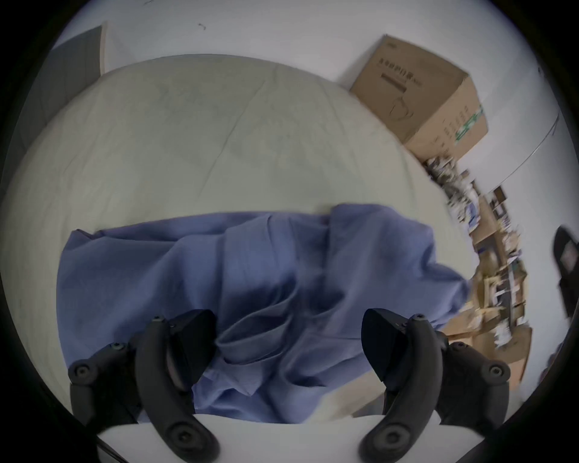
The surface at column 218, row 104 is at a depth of 21.5 centimetres.
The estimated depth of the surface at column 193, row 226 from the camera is 12.7 centimetres.
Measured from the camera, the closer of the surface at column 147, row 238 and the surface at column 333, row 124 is the surface at column 147, row 238.
